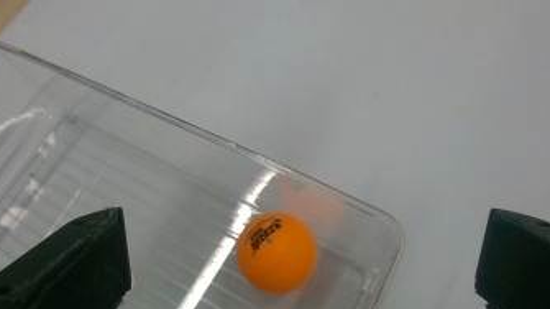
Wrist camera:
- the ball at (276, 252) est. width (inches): 1.6
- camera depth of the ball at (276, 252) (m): 0.165
